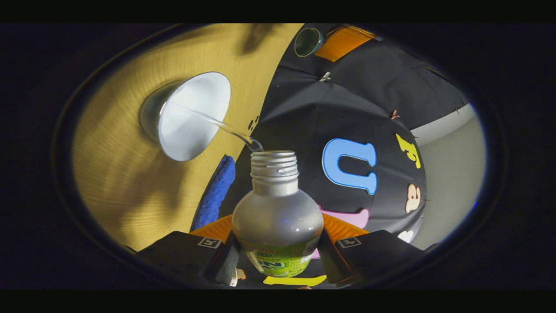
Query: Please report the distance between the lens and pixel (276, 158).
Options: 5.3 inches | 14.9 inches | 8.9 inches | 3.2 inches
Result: 3.2 inches
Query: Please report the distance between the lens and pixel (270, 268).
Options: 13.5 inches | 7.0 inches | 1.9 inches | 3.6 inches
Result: 3.6 inches
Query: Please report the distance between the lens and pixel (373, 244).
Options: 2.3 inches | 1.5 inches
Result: 2.3 inches
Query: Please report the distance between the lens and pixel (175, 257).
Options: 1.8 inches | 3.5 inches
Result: 1.8 inches
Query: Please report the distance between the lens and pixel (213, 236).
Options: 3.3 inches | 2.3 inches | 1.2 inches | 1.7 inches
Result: 3.3 inches
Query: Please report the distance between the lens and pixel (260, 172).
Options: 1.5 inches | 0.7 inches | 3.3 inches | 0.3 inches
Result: 3.3 inches
